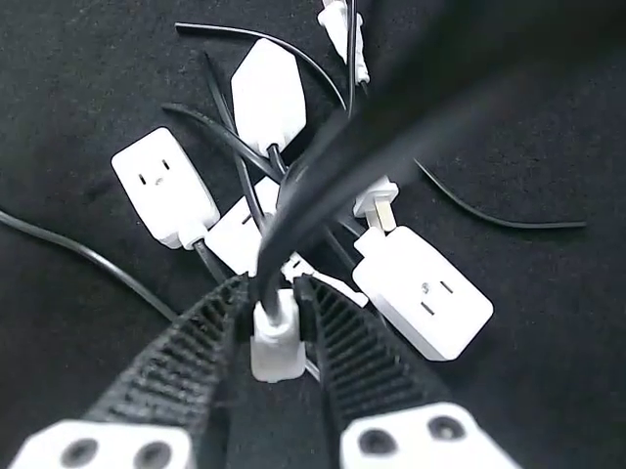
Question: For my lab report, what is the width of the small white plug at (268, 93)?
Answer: 3.2 cm

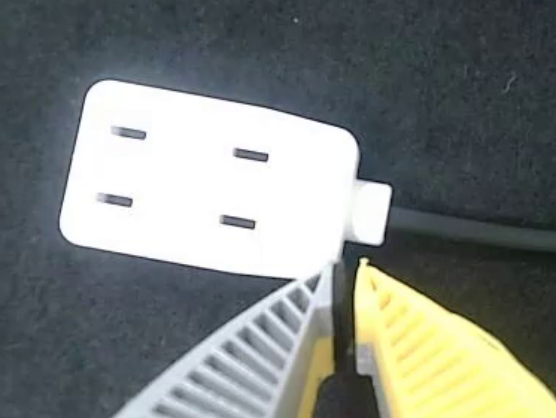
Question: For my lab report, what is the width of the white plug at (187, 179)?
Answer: 3.1 cm

